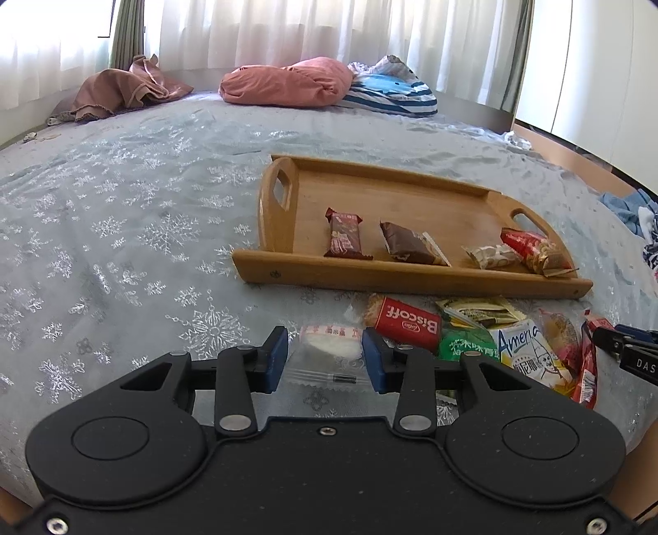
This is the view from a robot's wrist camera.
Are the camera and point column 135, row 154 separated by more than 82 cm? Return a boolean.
false
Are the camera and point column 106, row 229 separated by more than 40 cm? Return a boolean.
false
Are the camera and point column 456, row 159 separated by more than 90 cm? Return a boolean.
false
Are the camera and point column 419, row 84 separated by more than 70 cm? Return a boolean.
true
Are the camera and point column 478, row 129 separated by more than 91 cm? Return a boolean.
true
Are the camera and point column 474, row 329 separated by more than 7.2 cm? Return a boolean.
true
